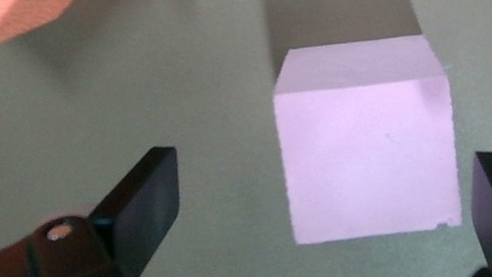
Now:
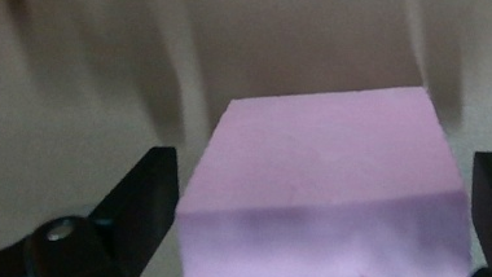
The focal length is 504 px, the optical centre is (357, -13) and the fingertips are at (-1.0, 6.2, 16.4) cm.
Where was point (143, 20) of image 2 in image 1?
out of view
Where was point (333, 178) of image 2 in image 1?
[366, 77]
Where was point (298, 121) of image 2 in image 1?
[338, 56]
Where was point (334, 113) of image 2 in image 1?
[363, 51]
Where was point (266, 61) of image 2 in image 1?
[313, 21]
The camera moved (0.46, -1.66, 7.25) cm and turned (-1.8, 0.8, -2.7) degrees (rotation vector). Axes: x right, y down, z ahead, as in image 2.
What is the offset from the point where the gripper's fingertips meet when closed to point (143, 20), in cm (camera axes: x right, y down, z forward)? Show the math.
In image 1: out of view, so can't triangulate
Estimated depth ≈ 15.7 cm
Right of the camera = (x - centre x) · depth / focal length = (143 - 357) · 15.7 / 504 = -6.7 cm
Down from the camera = (y - centre y) · depth / focal length = (20 - (-13)) · 15.7 / 504 = 1.0 cm
Offset = (right, down, depth) - fingertips = (-6.7, 1.0, 15.7) - (-1.0, 6.2, 16.4) = (-5.7, -5.2, -0.7) cm
Between the fingers? no
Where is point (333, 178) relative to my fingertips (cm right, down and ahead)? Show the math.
In image 1: (366, 77)
Lens distortion: small
Corrected for the turn = (366, 77) rotated by (1.8, -0.8, 2.7) degrees = (355, 61)
Parallax in y = 61 - 178 = -117 px
Pixels from centre = 61 - (-13) = 74 px
Depth = (focal length · move down - pixels from centre · move ahead) / parallax = (504 · (-1.66) - 74 · 7.25) / (-117) = (-836.64 - 536.5) / (-117) = -1373.14 / (-117) = 11.7 cm
Right of the camera = (x - centre x) · depth / focal length = (333 - 357) · 11.7 / 504 = -0.6 cm
Down from the camera = (y - centre y) · depth / focal length = (178 - (-13)) · 11.7 / 504 = 4.4 cm
Offset = (right, down, depth) - fingertips = (-0.6, 4.4, 11.7) - (-1.0, 6.2, 16.4) = (0.4, -1.8, -4.7) cm
Between the fingers? no
